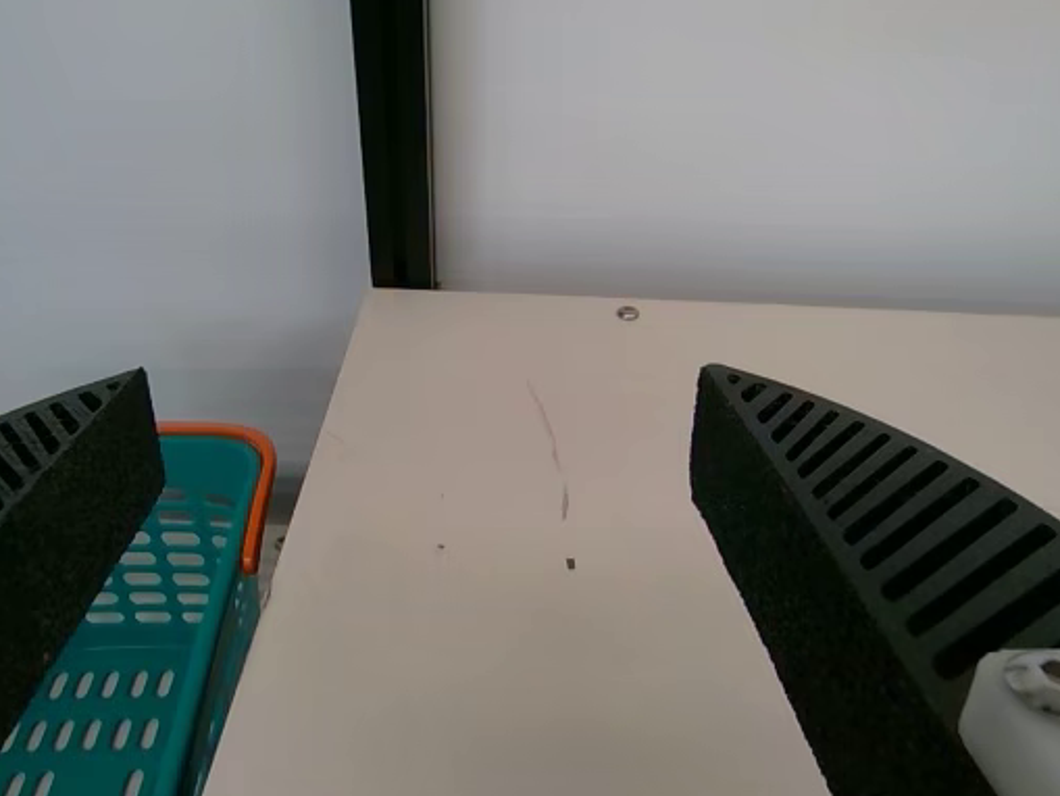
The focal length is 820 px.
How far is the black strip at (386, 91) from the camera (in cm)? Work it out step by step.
Actual size ≈ 3.9 cm
Endpoints: (358, 92), (427, 90)
Size in pixels = √((427 − 358)² + (92 − 90)²) = 69 px
Distance from the camera = focal length × actual size ÷ size in pixels = 820 × 3.9 ÷ 69 = 46.3 cm
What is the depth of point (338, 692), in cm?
30.9
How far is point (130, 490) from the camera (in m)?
0.122
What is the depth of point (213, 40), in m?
0.485
